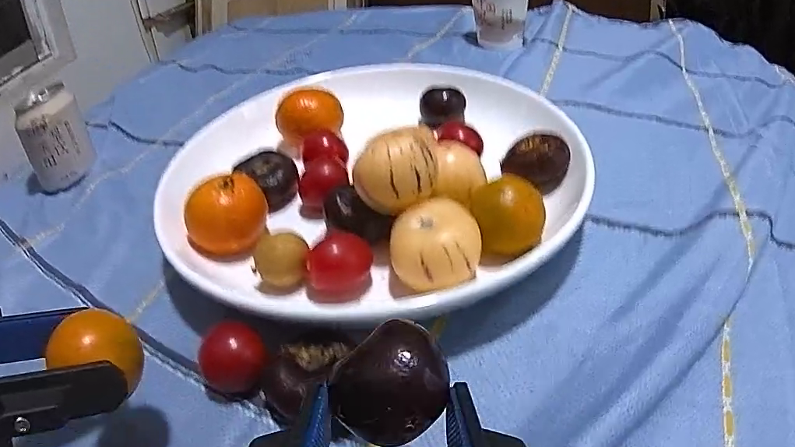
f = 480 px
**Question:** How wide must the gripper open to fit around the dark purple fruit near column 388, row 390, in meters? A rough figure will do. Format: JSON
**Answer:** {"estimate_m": 0.03}

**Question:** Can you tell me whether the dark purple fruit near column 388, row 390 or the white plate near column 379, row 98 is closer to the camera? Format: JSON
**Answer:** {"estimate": "dark purple fruit"}

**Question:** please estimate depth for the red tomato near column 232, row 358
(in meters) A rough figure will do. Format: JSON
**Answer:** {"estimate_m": 0.19}

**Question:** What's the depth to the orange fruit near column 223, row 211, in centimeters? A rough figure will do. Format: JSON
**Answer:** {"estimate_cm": 23}

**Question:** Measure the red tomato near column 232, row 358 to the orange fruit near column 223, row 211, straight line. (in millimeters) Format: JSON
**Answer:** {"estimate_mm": 85}

